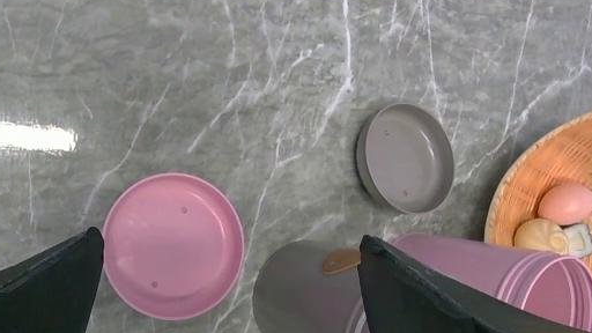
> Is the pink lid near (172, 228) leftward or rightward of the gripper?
Left.
